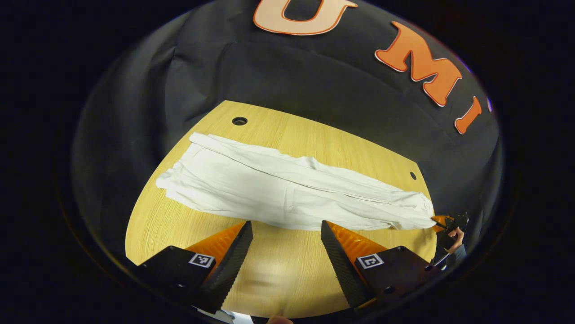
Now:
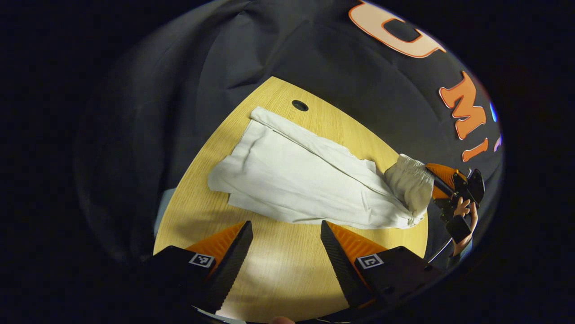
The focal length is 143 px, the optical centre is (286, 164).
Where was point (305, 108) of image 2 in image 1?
[245, 121]
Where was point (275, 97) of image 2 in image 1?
[218, 119]
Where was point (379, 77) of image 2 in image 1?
[306, 70]
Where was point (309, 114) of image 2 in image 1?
[246, 127]
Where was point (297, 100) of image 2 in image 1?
[238, 117]
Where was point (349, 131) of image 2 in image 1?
[293, 132]
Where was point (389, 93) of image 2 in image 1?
[326, 82]
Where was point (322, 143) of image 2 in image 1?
[245, 149]
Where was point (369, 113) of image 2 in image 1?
[318, 109]
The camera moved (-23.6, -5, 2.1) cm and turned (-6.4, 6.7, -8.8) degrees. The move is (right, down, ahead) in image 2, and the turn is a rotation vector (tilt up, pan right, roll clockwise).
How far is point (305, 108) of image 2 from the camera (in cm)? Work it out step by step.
In image 1: (245, 121)
Lens distortion: too large to triangulate
Depth by eye ~ 42.3 cm
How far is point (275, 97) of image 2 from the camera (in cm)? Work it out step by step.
In image 1: (218, 119)
Lens distortion: too large to triangulate
Depth by eye ~ 38.8 cm
